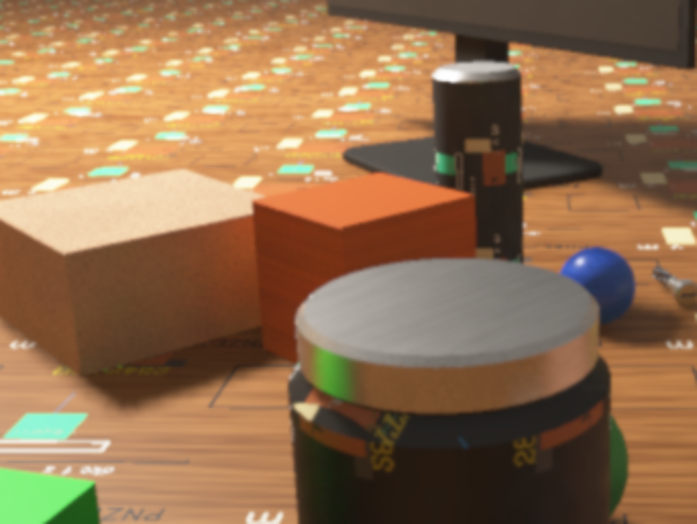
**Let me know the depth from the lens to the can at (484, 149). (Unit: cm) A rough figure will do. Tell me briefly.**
The can at (484, 149) is at a depth of 62 cm.

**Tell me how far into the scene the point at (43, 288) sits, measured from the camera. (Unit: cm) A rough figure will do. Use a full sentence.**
Measured from the camera, the point at (43, 288) is 59 cm away.

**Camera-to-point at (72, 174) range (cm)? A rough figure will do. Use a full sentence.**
In camera coordinates, the point at (72, 174) has a depth of 105 cm.

